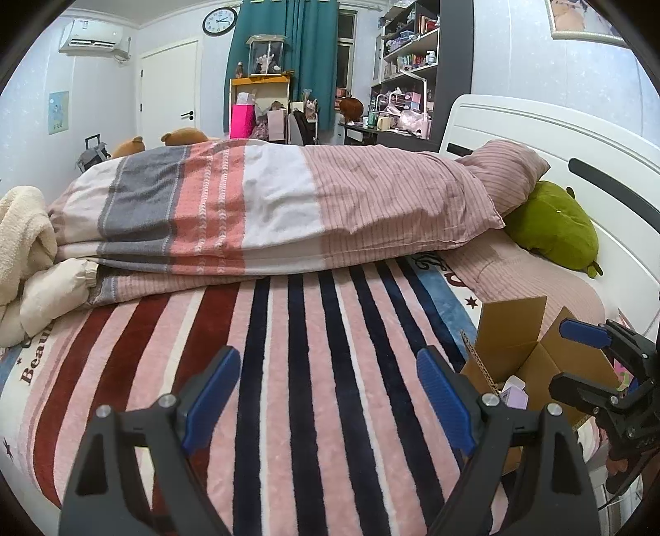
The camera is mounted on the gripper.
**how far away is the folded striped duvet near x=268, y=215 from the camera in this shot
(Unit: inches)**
Close to 19.7in.

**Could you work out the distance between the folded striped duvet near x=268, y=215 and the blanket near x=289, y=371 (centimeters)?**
Estimated: 31.2cm.

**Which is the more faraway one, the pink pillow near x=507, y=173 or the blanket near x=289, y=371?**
The farther one is the pink pillow.

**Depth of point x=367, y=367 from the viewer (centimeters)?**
About 37.3cm from the camera.

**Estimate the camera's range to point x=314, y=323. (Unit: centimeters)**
The depth is 44.7cm.

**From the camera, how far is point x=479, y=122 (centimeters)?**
Its depth is about 92.6cm.

